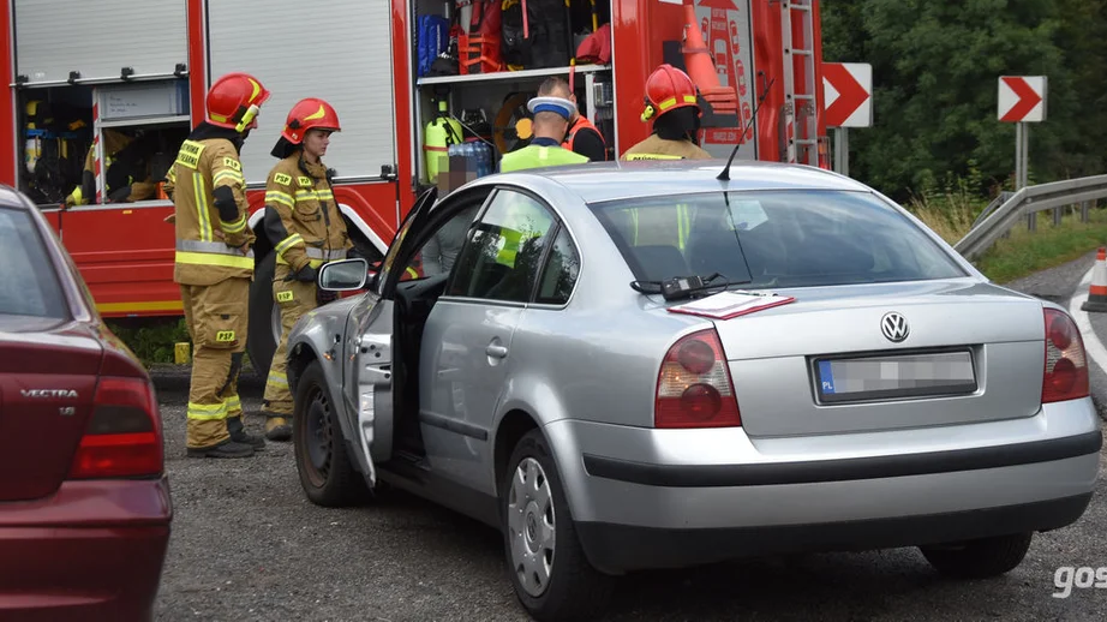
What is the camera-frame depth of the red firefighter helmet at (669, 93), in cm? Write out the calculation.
Edge pixels: (644, 93), (699, 93)
True span across the view ≈ 28.0 cm
Span in pixels = 699 - 644 = 55 px
Focal length ≈ 1810 px
Depth = focal length * true span / span in pixels = 1810 * 28.0 / 55 = 921.5 cm
